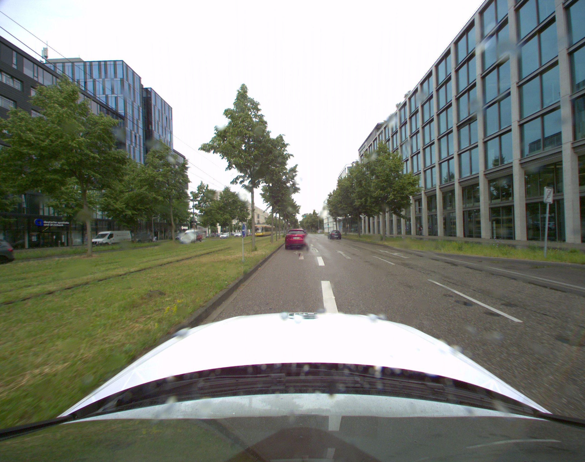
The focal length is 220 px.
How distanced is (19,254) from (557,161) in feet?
128

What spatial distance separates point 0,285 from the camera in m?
6.68

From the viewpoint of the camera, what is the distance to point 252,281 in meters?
6.70

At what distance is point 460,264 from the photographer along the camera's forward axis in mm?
8858

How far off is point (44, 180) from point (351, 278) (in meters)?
17.6

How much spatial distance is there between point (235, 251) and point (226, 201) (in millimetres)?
30320

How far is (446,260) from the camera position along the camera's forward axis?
10065 millimetres

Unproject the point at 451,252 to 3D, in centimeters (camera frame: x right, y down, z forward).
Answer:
(889, 131, 1260)

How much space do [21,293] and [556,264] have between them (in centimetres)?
1726

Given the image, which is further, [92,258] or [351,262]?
[92,258]

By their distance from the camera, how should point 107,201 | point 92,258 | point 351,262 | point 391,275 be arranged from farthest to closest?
point 107,201, point 92,258, point 351,262, point 391,275

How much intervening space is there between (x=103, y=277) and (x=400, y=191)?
22.3 metres

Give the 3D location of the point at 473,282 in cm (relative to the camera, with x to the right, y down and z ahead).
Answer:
(495, 146, 611)

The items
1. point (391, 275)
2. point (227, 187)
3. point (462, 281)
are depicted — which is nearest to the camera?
point (462, 281)

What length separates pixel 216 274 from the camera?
6.91 metres

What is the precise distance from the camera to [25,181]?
12605mm

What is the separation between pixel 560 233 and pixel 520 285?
23028 mm

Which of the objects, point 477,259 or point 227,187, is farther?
point 227,187

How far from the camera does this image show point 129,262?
11168 millimetres

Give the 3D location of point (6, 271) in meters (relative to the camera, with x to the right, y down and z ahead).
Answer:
(-13.65, 1.93, 10.31)

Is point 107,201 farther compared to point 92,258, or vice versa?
point 107,201

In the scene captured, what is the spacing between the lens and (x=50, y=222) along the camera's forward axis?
112 feet

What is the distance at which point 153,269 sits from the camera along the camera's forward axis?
29.9 ft
